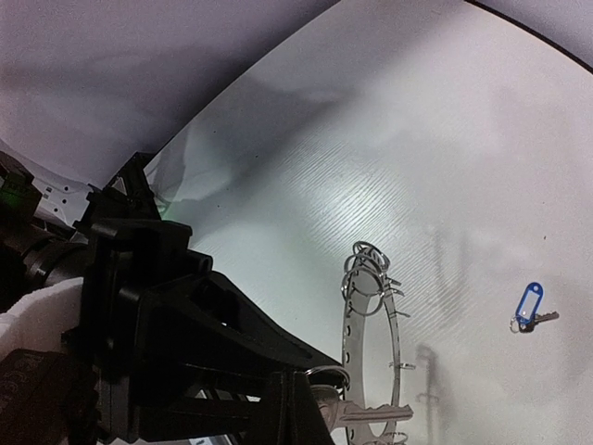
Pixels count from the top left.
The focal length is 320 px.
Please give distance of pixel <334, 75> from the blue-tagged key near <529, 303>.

0.441 m

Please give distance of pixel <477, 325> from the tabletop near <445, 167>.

0.197 m

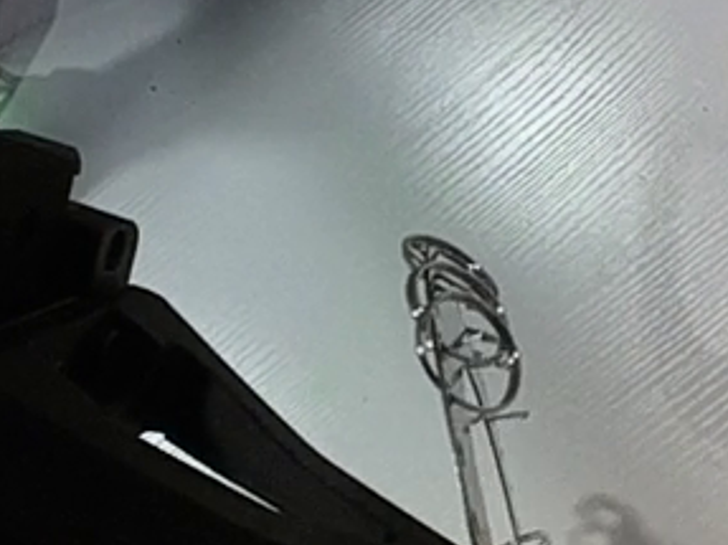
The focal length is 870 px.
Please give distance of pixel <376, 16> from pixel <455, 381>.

0.188 m

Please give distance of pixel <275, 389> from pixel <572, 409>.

0.139 m

